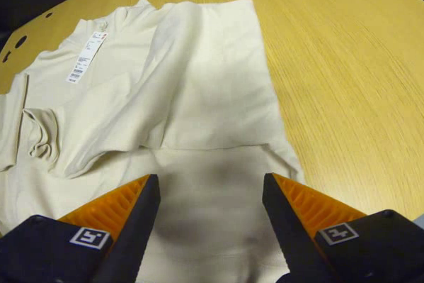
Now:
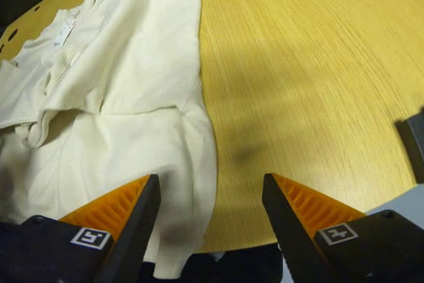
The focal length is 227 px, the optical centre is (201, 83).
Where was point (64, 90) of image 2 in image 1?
[134, 127]
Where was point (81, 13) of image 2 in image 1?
[112, 26]
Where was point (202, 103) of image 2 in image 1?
[288, 141]
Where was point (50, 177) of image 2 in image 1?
hidden
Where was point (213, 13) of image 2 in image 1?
[275, 39]
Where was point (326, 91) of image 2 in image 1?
[388, 122]
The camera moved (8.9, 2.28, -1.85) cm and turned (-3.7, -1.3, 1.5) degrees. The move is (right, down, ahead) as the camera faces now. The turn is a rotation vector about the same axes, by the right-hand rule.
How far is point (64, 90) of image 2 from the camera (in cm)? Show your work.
Match in image 1: (134, 127)
Lens distortion: too large to triangulate
Estimated depth ≈ 20.3 cm
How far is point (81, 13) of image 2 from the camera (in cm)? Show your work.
Match in image 1: (112, 26)
Lens distortion: too large to triangulate
Estimated depth ≈ 41.8 cm
